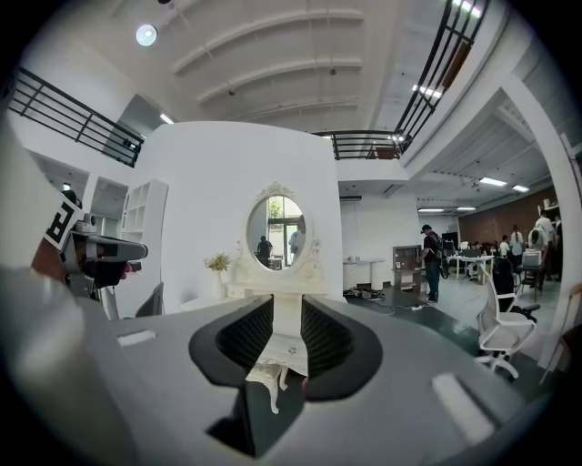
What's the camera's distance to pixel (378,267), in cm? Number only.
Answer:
313.0
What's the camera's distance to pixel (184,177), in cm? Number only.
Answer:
129.2
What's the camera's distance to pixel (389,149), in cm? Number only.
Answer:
250.3
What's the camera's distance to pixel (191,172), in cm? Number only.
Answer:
127.6
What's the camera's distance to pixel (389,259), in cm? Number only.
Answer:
327.9
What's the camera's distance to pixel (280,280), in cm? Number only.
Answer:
96.1
